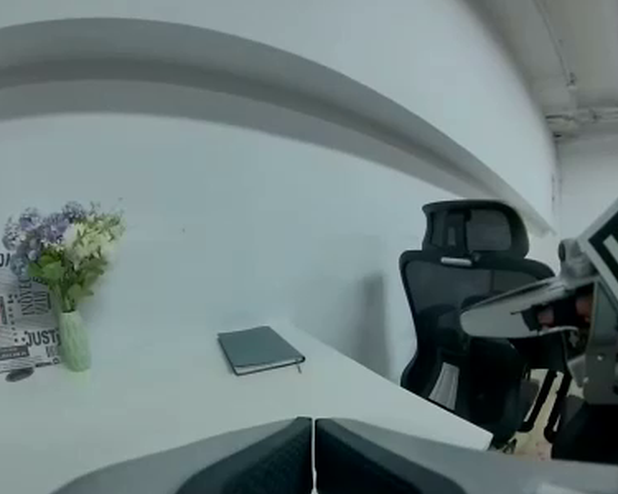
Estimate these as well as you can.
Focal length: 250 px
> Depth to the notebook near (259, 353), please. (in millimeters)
503 mm
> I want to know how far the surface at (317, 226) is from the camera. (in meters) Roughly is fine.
0.80 m
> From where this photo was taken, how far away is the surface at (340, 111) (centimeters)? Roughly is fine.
85 cm
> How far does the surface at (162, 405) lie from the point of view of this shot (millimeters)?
305 mm
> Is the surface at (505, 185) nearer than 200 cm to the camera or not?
Yes
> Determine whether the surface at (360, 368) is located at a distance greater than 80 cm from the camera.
No
